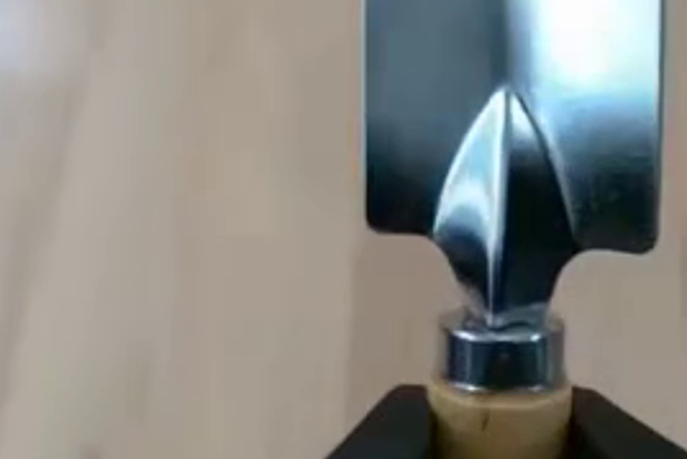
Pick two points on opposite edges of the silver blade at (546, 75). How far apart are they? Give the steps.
True span ~ 3.1 cm
Edge pixels: (367, 75), (660, 75)
Span in the image = 660 - 367 = 293 px
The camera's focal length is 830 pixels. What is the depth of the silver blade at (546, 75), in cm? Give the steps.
Depth = focal length * true span / span in the image = 830 * 3.1 / 293 = 8.8 cm
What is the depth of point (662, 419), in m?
0.184
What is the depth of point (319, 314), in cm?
21.0
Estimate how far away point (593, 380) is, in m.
0.190
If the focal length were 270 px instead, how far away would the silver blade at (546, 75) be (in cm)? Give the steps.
Depth = focal length * true span / span in the image = 270 * 3.1 / 293 = 2.9 cm
